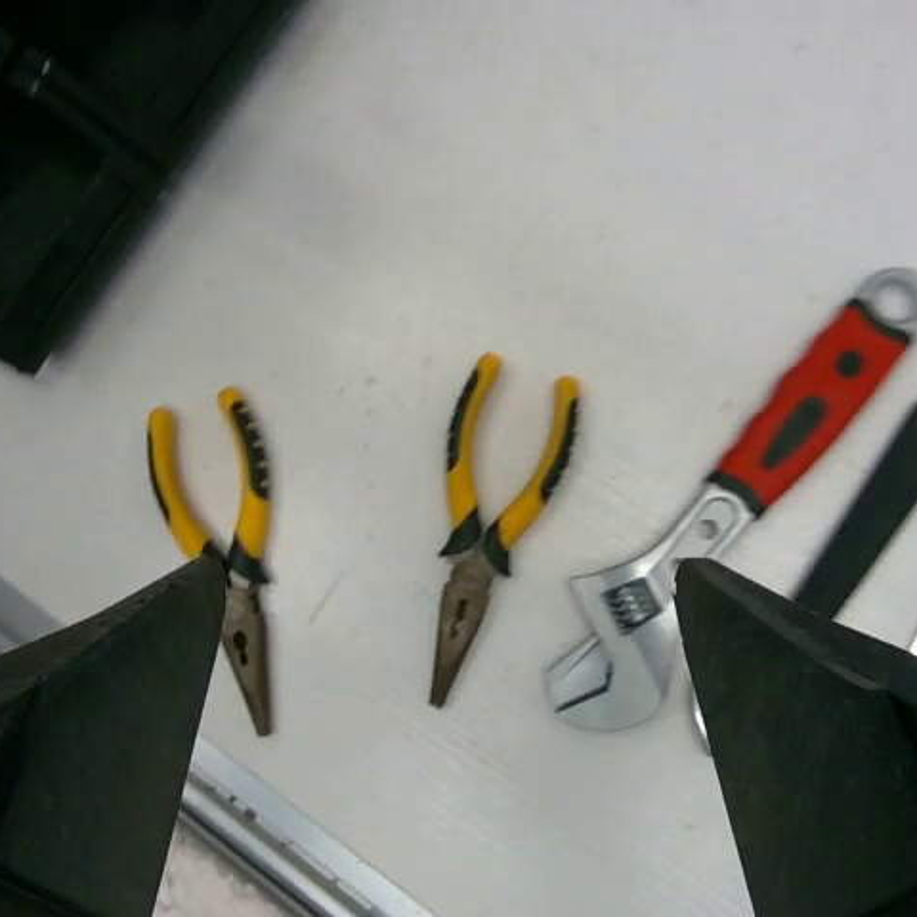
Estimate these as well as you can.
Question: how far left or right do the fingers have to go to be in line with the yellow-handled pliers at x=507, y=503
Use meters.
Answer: It comes to 0.027 m to the right.

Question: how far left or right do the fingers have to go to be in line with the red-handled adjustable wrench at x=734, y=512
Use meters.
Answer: It comes to 0.125 m to the right.

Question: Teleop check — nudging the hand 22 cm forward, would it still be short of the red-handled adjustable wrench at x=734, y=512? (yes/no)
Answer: no

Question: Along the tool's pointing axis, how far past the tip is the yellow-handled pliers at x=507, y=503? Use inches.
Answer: About 5.5 in along the axis.

